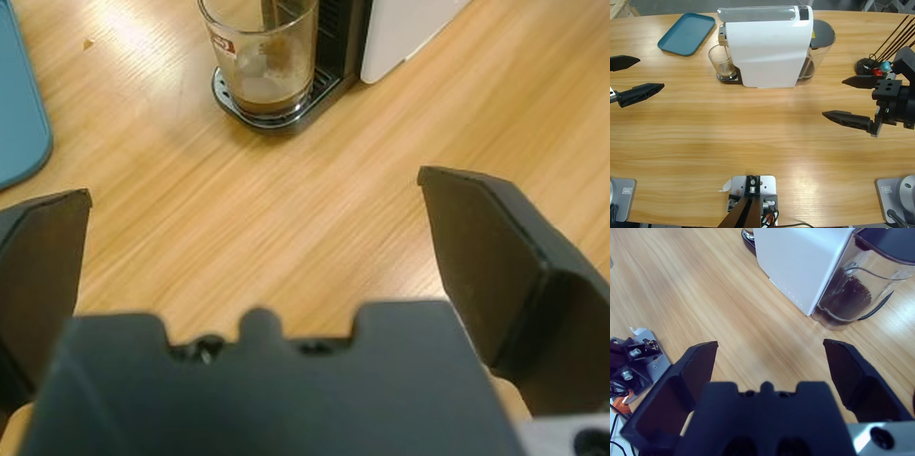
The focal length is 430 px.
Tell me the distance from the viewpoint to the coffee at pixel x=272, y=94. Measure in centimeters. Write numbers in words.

Twenty-nine centimetres.

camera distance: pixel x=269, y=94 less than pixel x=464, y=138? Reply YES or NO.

YES.

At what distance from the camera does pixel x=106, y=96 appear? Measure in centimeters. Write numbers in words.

Thirty-five centimetres.

